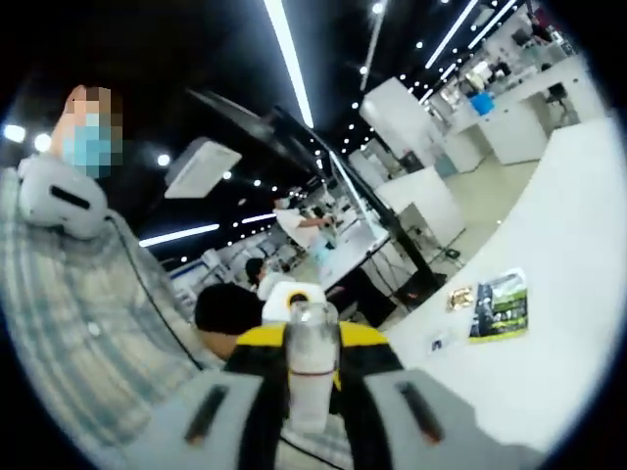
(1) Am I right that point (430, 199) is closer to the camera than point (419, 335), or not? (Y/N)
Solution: N
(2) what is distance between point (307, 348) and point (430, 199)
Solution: roughly 1.95 m
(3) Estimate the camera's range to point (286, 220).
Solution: About 2.30 m.
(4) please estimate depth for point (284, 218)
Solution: It's roughly 2.31 m from the lens.
